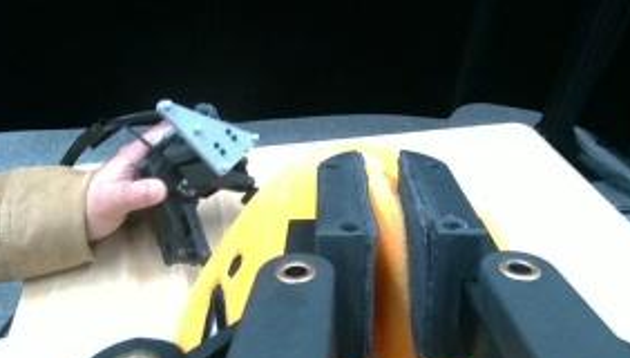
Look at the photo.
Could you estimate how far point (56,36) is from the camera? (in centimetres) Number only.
123.2
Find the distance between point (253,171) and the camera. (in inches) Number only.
22.1
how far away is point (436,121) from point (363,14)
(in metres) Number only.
0.509
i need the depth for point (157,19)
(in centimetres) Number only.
124.4
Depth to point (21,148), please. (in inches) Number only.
64.5
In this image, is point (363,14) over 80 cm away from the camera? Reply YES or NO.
YES
